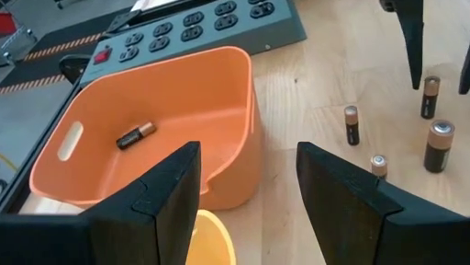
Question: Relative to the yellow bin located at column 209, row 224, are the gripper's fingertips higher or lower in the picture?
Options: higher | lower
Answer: higher

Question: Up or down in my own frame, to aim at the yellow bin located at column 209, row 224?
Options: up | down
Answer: down

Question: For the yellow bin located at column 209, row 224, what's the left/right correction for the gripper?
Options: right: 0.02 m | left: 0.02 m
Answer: left: 0.02 m

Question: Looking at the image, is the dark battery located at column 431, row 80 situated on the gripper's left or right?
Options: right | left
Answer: right

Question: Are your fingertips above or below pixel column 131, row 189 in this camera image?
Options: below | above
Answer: above

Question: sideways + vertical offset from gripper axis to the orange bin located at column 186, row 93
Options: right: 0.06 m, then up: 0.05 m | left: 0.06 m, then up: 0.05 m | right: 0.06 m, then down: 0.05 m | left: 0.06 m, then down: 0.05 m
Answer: left: 0.06 m, then down: 0.05 m

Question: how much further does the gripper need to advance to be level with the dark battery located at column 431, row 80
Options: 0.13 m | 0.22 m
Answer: 0.13 m

